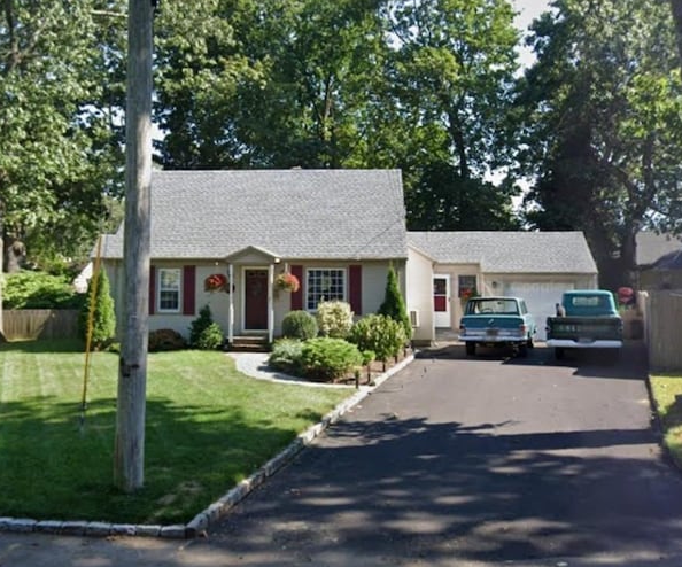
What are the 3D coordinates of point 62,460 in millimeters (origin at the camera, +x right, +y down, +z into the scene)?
(-3180, 2026, 7660)

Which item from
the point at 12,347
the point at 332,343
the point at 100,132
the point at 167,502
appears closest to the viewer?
the point at 167,502

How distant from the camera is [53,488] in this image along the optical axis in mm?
6704

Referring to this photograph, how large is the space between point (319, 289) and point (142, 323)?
15.3 meters

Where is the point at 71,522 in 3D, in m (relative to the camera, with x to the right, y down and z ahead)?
(-2.35, 2.09, 5.86)

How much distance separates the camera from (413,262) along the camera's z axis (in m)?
24.1

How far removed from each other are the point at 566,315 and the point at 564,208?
61.9ft

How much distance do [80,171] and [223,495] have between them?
20691 mm

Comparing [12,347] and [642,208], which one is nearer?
[12,347]

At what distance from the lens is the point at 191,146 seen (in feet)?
129

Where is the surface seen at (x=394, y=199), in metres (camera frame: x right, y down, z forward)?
(1.90, -3.00, 23.94)

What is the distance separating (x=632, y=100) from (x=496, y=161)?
12265 millimetres

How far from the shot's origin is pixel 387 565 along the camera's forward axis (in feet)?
16.8

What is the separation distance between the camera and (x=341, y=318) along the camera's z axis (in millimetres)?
19949

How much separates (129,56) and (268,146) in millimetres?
31205

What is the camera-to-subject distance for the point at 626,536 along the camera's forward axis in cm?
565

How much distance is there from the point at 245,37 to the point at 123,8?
53.4 feet

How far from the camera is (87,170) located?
25673mm

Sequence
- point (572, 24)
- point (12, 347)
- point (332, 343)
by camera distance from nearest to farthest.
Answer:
point (332, 343) → point (12, 347) → point (572, 24)

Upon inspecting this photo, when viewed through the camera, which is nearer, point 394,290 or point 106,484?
point 106,484

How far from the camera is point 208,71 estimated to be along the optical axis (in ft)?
111

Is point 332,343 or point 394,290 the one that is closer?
point 332,343

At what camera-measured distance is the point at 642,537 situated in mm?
5613
